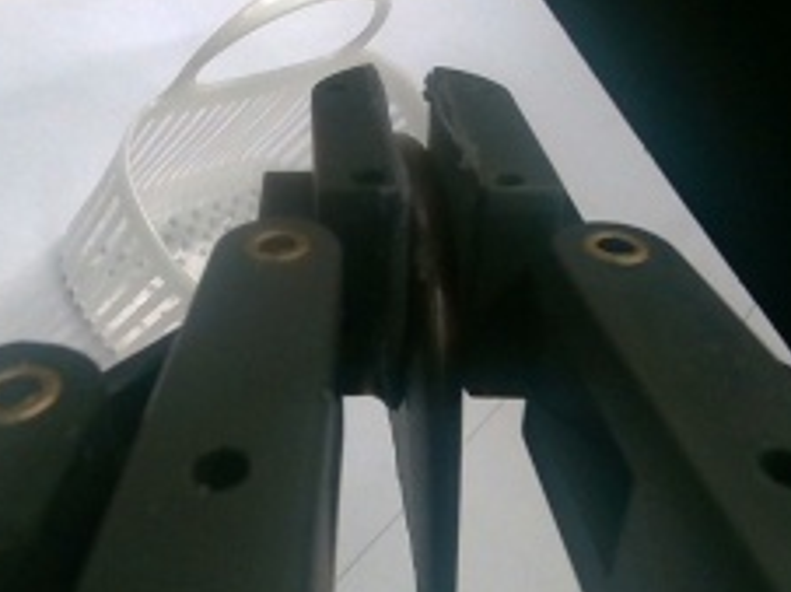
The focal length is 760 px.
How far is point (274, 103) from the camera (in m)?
0.298
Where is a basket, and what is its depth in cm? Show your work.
Location: (222, 131)
Opposite edges: (67, 279), (372, 38)
Span in the image = sqrt((372 - 67)**2 + (279 - 38)**2) = 389 px
Actual span ~ 14.3 cm
Distance from the camera = focal length * actual span / span in the image = 760 * 14.3 / 389 = 27.9 cm
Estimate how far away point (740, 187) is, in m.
0.793
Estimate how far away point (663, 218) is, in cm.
56.7
